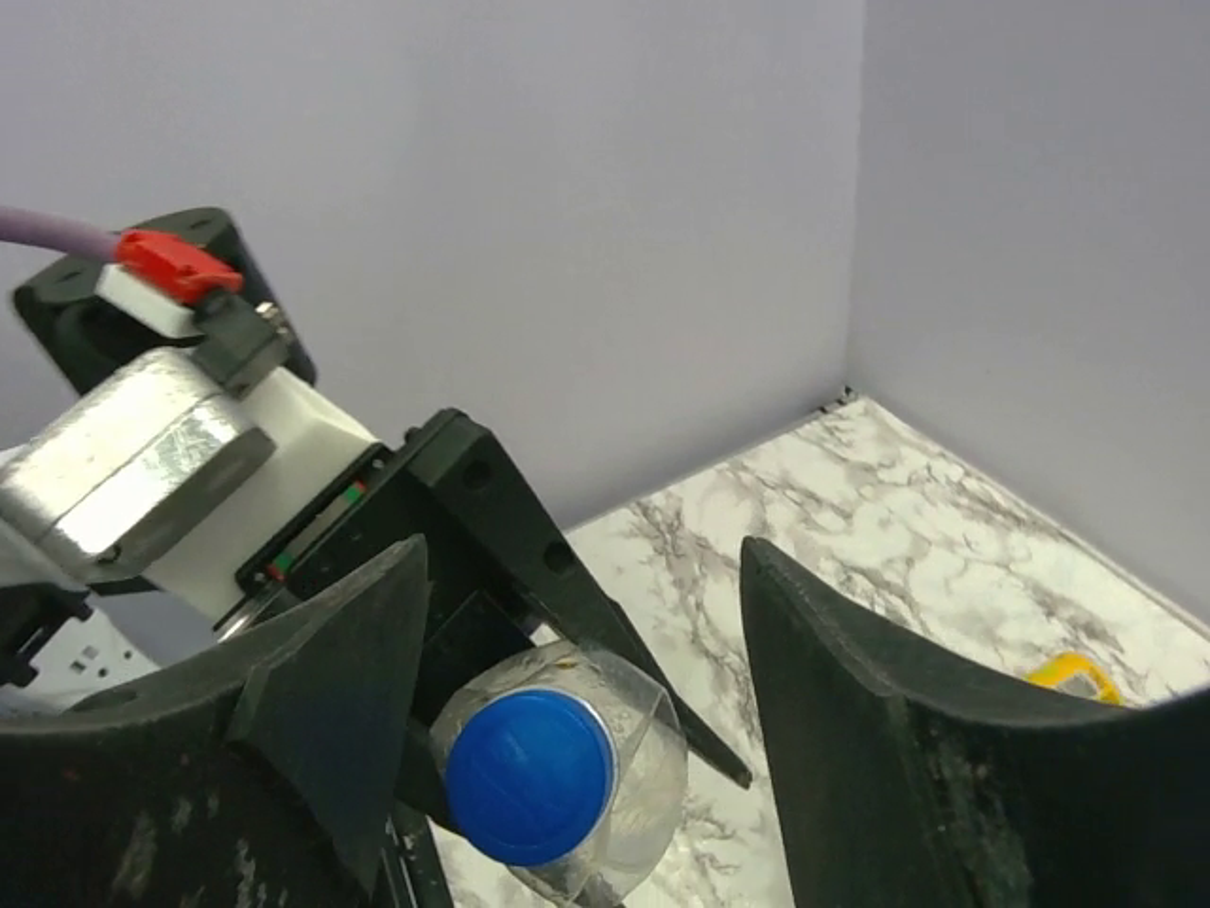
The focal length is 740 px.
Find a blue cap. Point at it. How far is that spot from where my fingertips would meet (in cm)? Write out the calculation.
Where the fingertips would meet: at (581, 557), depth ≈ 14.9 cm
Blue cap: at (532, 757), depth ≈ 13.0 cm
Forward = object depth - fingertip depth = 13.0 - 14.9 = -1.9 cm
Right of the fingertips ≈ -0.8 cm
Down from the fingertips ≈ 3.3 cm
Total distance = √(forward² + right² + down²) = √((-1.9)² + (-0.8)² + 3.3²) = 3.9 cm
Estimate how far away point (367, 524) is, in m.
0.181
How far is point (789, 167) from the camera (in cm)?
81.1
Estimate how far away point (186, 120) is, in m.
0.534
